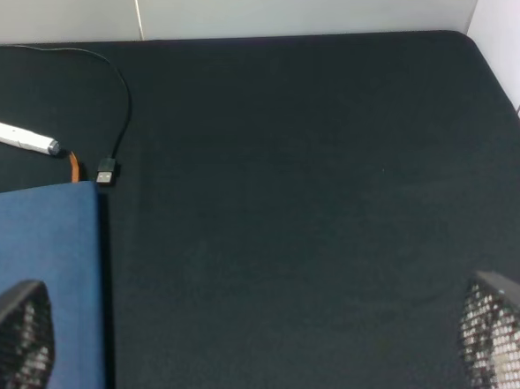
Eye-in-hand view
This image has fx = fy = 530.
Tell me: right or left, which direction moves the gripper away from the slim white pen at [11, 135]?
Right.

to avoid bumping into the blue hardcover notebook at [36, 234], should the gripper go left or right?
Right.

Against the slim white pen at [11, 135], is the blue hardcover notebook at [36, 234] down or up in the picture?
Down.

